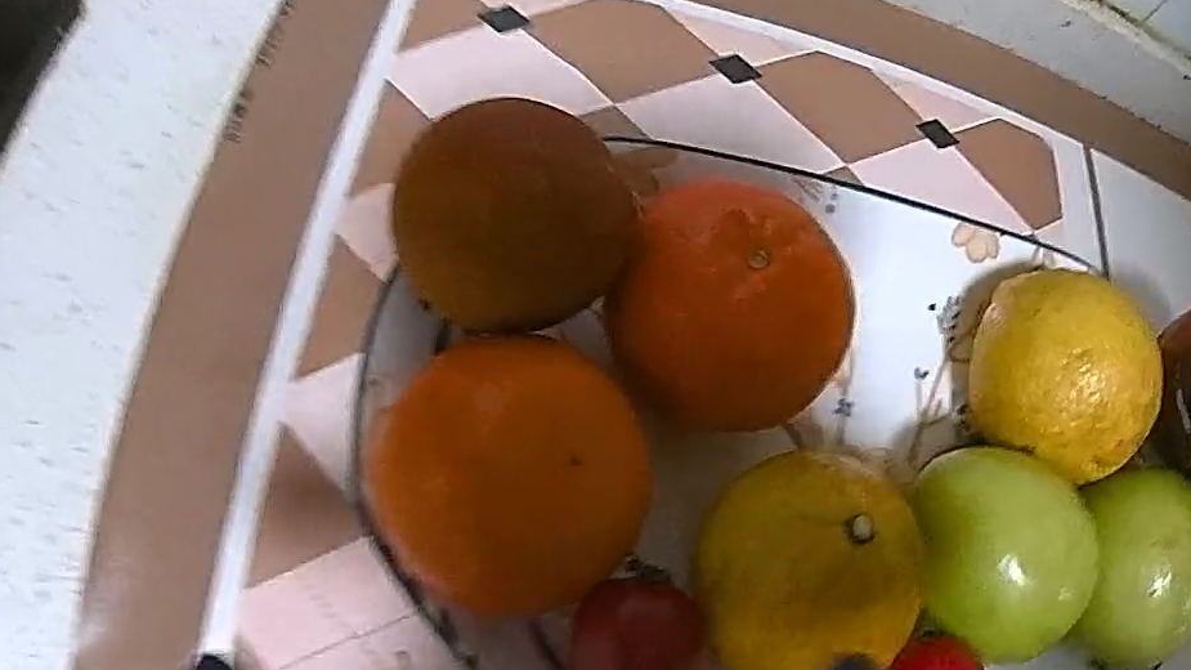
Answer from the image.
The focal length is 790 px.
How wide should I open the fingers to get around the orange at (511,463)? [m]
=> 0.059 m
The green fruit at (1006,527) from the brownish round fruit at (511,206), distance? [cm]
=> 13.7 cm
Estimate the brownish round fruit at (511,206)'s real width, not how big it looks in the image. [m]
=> 0.050 m
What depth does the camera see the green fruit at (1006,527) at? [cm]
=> 16.4 cm
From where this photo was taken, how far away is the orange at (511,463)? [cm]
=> 15.4 cm
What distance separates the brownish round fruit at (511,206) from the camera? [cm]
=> 15.3 cm
